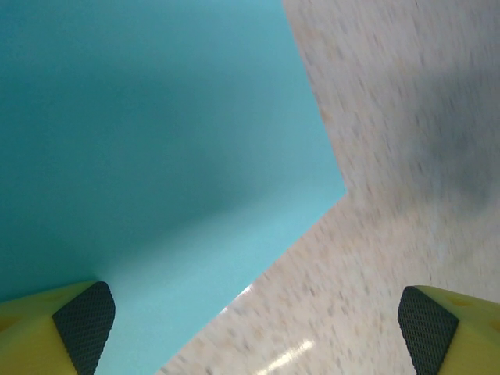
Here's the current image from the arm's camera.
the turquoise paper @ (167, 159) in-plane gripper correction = left 2.9 centimeters / up 3.5 centimeters
